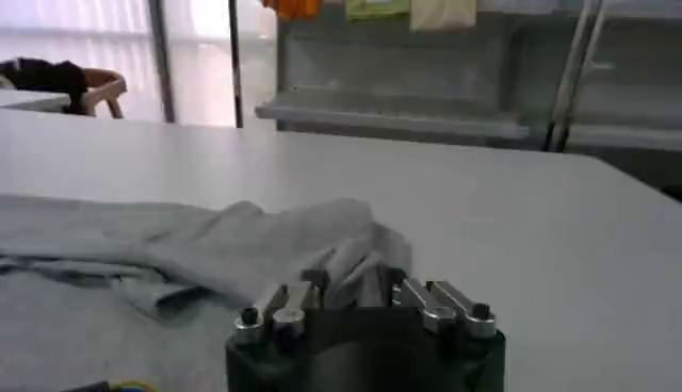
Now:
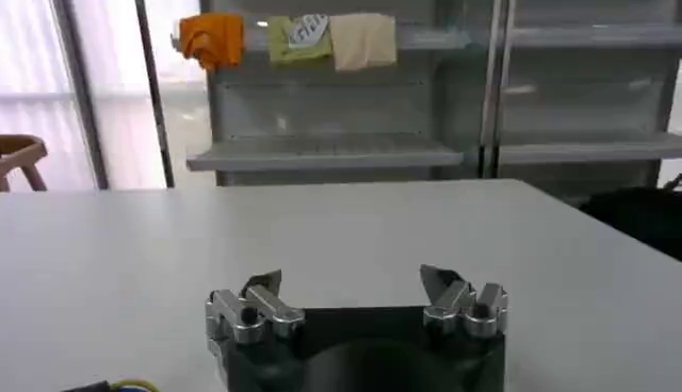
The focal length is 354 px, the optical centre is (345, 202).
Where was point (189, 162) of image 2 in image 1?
[257, 109]
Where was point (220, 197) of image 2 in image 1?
[299, 143]
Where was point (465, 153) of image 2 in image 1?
[532, 128]
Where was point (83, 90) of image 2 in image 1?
[159, 30]
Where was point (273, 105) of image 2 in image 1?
[338, 60]
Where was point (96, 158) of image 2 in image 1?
[167, 97]
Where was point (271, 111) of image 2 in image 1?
[336, 65]
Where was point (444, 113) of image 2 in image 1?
[514, 84]
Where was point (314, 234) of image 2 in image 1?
[393, 186]
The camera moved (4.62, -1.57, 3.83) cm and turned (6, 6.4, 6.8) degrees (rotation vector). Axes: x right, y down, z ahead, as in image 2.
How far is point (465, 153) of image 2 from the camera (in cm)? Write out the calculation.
Match in image 1: (532, 128)
Lens distortion: small
With the camera's turn undone = (532, 128) rotated by (-6, -6.4, -6.8) degrees = (474, 151)
Parallax in x = 474 - 465 = 9 px, too small to triangulate
Estimated depth ~ 118.2 cm
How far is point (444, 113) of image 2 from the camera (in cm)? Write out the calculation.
Match in image 1: (514, 84)
Lens distortion: small
With the camera's turn undone = (514, 84) rotated by (-6, -6.4, -6.8) degrees = (452, 113)
Parallax in x = 452 - 444 = 8 px, too small to triangulate
Estimated depth ~ 141.1 cm
